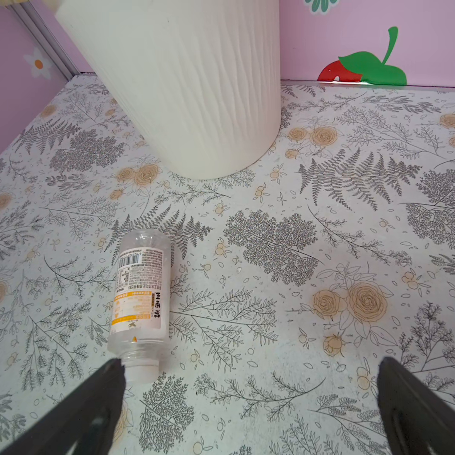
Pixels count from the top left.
> If a printed copy of the photo were rotated by 180 degrees twice, where would the labelled bottle seen at <138, 332> be, left or right?
Left
> If a marble started at the labelled bottle seen at <138, 332> and rolled straight toward the left edge of the photo, would it cross the photo's centre line?
No
